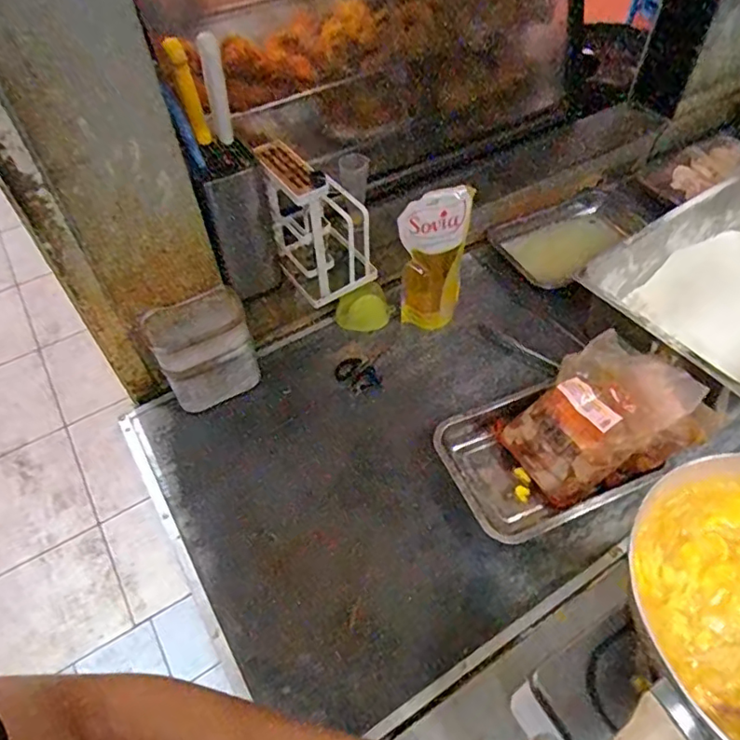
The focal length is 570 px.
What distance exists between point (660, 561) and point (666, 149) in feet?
3.635

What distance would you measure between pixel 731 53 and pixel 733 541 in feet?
3.899

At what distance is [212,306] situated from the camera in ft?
2.715

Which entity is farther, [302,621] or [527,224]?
[527,224]

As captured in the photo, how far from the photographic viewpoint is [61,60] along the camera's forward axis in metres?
0.451

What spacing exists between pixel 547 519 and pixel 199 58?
0.744 metres

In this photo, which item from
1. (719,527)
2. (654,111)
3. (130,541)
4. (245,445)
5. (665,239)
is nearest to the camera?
(719,527)

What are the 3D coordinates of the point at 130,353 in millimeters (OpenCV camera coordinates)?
(-357, -24, 855)

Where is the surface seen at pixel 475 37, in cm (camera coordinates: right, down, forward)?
(21.9, -68.7, 118.4)

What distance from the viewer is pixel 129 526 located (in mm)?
1594

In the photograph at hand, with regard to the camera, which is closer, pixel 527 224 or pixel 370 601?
pixel 370 601

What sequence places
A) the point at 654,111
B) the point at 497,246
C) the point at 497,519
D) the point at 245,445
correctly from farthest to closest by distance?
the point at 654,111 → the point at 497,246 → the point at 245,445 → the point at 497,519

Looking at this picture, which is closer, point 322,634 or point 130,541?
point 322,634

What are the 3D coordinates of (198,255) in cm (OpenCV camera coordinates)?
(-23.9, -16.0, 80.0)

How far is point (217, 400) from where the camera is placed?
89.3 centimetres

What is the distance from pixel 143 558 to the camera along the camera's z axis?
1.550 meters

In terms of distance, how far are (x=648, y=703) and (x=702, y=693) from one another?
0.237 ft

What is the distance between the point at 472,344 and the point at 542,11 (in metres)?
0.765

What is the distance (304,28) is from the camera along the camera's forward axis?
980mm

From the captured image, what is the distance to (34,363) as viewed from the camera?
194.4 centimetres

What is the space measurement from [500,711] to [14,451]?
168.0 cm

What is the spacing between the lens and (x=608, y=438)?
2.485ft

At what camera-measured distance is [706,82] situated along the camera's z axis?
4.200 ft
